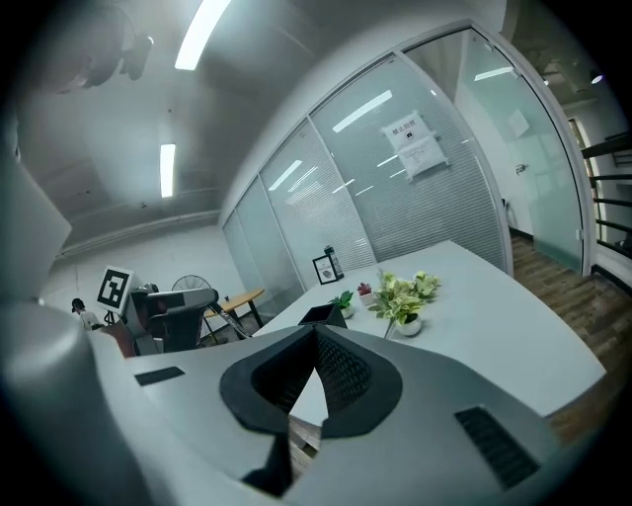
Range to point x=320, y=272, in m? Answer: 1.10 m from the camera.
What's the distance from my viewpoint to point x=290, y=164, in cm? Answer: It's roughly 165 cm from the lens.
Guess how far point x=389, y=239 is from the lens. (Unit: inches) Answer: It's roughly 48 in from the lens.
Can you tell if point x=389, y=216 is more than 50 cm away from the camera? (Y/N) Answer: Y
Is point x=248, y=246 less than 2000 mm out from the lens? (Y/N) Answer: N
